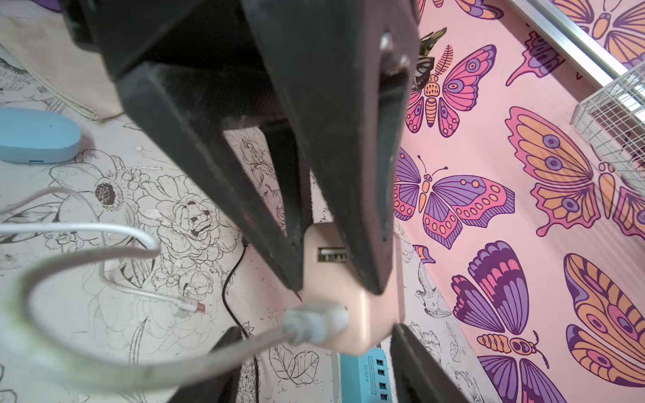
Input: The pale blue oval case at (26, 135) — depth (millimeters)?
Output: approximately 195 mm
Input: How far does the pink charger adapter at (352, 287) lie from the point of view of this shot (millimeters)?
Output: approximately 81 mm
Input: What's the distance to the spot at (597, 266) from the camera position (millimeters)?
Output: approximately 416 mm
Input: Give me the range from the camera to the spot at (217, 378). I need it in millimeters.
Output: approximately 67 mm
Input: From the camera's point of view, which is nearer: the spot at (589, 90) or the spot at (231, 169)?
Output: the spot at (231, 169)
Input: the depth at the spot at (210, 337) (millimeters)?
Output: approximately 228 mm
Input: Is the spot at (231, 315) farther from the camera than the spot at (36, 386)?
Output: yep
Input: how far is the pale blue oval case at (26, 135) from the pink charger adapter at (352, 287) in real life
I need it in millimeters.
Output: approximately 285 mm
